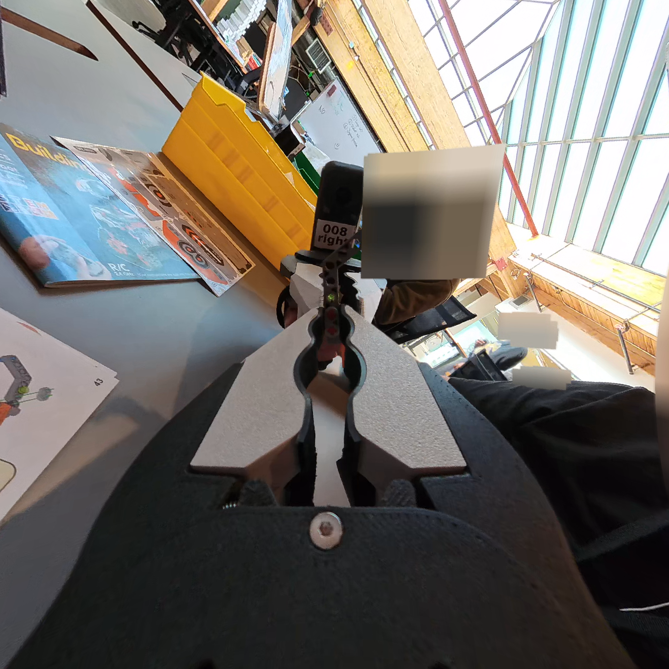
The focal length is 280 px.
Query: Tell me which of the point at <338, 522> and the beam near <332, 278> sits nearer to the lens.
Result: point at <338, 522>
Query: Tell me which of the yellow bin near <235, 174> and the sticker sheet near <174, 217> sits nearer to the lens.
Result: sticker sheet
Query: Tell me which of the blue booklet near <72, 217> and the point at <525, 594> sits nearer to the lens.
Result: point at <525, 594>
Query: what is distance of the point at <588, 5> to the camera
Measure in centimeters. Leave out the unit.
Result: 403.4
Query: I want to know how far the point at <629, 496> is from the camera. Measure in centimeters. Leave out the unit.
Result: 25.8
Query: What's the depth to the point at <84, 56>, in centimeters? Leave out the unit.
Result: 33.7
